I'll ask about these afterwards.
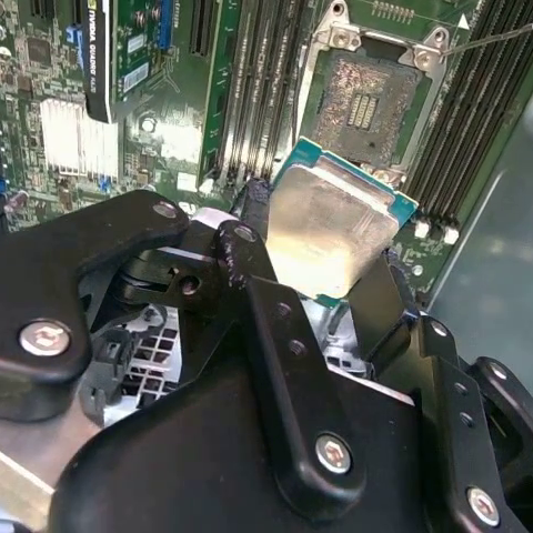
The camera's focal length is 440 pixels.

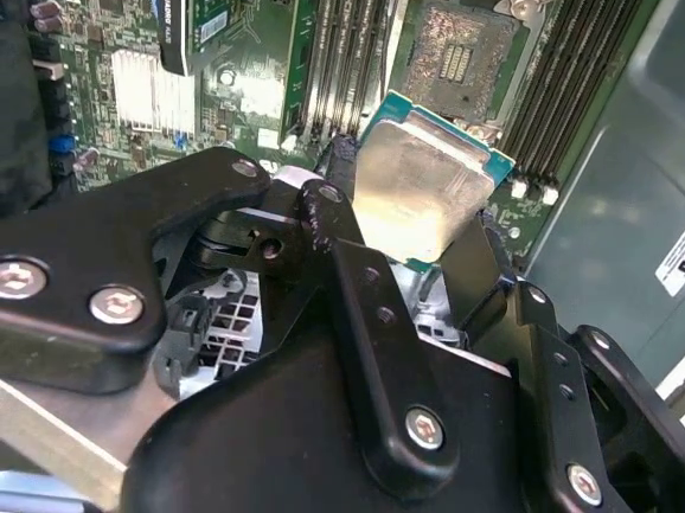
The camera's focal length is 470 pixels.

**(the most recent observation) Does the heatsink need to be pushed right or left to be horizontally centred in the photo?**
Right.

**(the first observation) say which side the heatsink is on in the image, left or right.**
Left.

